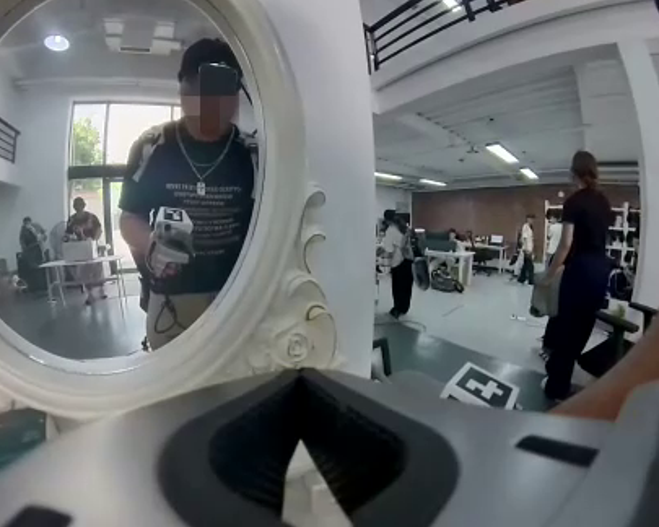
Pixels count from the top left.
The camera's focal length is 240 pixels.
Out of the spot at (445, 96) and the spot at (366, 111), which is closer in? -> The spot at (366, 111).
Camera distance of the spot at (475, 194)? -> About 5.567 m.
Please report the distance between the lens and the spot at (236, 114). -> About 0.283 m.
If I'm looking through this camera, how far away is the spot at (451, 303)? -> About 3.955 m.
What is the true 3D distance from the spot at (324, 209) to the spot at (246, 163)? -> About 0.150 m.
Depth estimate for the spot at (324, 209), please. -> About 0.399 m.
